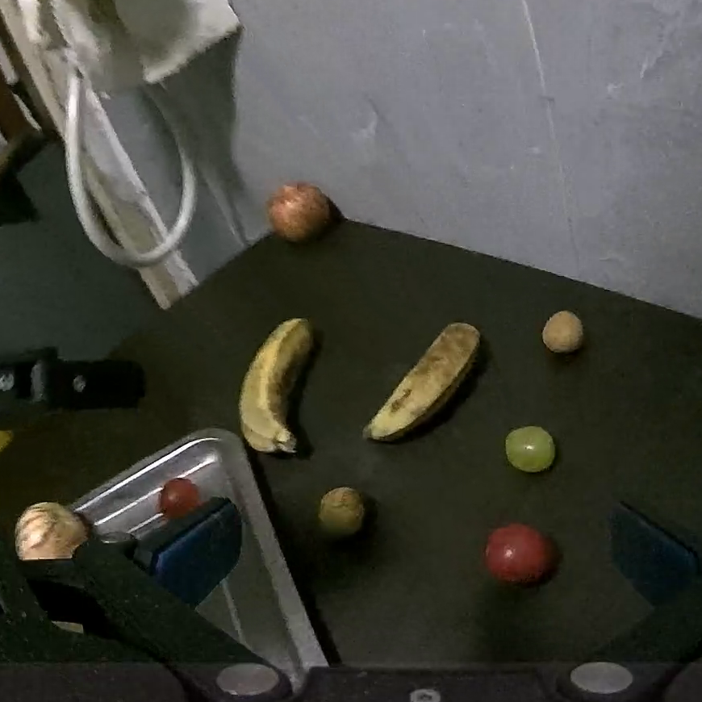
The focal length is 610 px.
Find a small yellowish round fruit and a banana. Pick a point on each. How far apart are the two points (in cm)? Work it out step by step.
Small yellowish round fruit: at (340, 511), depth ≈ 32.2 cm
Banana: at (429, 384), depth ≈ 36.8 cm
Difference in the image plane ≈ 8.4 cm
Depth difference = 36.8 - 32.2 = 4.6 cm
Straight-line distance = √(difference in the image plane² + depth difference²) = √(8.4² + 4.6²) = 9.6 cm
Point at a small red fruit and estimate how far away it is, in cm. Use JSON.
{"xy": [520, 552], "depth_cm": 27.1}
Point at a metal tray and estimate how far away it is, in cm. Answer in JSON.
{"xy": [259, 607], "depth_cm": 31.1}
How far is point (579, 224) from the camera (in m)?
0.42
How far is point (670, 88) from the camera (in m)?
0.29
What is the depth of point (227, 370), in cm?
48.8
